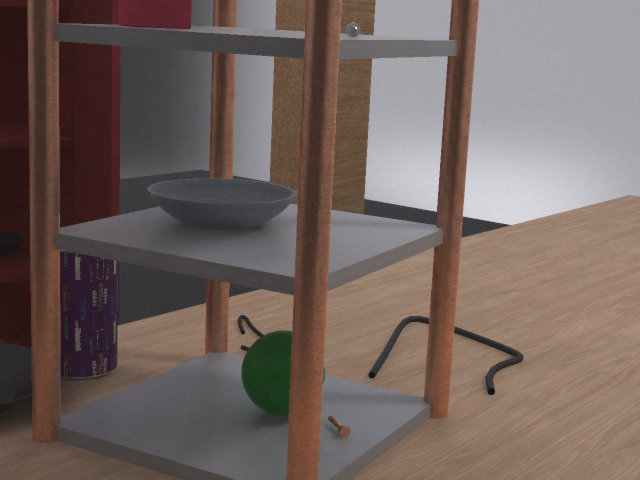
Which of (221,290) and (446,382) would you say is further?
(221,290)

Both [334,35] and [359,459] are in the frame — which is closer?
[334,35]

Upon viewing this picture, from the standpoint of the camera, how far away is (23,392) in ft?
2.876

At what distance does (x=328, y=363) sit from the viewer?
100.8 centimetres

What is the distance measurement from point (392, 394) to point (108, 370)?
25.4 centimetres

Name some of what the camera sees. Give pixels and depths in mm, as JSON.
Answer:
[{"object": "bowl", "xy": [221, 194], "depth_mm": 876}]

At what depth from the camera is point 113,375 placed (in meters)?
0.948

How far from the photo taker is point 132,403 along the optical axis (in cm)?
85.1

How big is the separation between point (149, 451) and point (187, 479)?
38 mm

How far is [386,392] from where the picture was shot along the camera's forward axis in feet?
2.965

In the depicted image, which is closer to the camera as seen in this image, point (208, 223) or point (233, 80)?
point (208, 223)

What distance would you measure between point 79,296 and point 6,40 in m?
1.550

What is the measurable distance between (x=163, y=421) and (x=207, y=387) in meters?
0.083

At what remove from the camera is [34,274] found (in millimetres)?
771

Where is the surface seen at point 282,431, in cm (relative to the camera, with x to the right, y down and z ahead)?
(-2.9, 14.7, 80.9)

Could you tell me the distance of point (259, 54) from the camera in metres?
0.658

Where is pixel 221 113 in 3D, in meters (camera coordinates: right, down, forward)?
(-0.088, -0.113, 0.939)

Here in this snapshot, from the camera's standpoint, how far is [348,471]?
756mm
